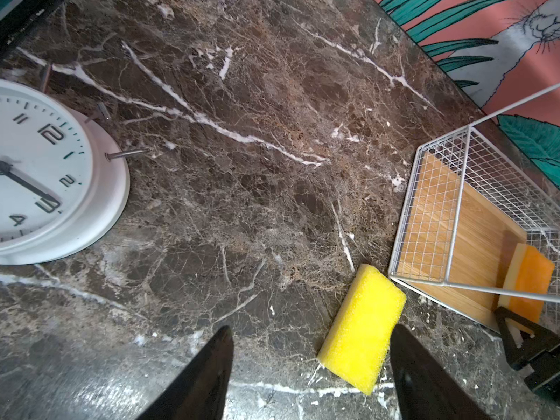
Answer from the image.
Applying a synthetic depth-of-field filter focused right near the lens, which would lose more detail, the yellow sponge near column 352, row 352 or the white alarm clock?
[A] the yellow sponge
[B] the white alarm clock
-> [A] the yellow sponge
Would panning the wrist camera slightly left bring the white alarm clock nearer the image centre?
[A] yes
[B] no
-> [A] yes
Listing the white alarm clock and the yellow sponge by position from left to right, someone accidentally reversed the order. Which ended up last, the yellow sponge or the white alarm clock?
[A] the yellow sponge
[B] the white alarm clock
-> [B] the white alarm clock
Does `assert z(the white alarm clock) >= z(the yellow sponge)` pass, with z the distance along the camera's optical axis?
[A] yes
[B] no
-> [B] no
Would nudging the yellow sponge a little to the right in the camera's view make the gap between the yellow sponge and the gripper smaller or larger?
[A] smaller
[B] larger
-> [B] larger
